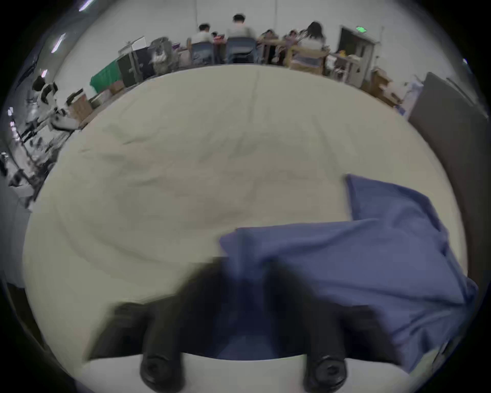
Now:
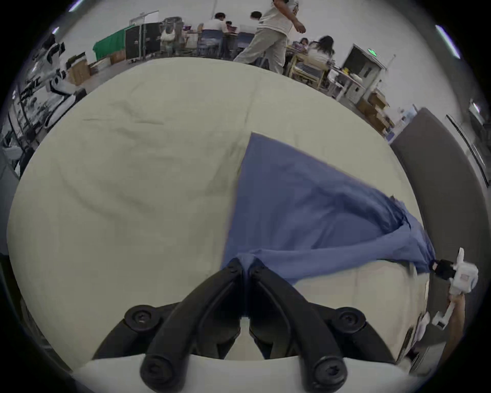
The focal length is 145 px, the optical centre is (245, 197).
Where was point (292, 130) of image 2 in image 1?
[308, 122]
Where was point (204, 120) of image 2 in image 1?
[203, 129]
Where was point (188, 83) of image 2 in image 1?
[182, 95]
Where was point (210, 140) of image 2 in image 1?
[212, 151]
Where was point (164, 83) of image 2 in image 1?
[158, 101]
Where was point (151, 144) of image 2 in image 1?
[146, 169]
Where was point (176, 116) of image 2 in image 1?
[171, 131]
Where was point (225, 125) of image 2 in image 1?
[228, 130]
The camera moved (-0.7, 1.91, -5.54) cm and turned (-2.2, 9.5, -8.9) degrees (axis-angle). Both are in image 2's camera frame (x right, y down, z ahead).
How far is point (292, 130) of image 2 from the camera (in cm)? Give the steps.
Match in image 1: (308, 122)
Lens distortion: too large to triangulate
Estimated depth: about 33.2 cm
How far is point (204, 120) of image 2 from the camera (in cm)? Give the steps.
Match in image 1: (203, 129)
Lens distortion: too large to triangulate
Estimated depth: about 27.8 cm
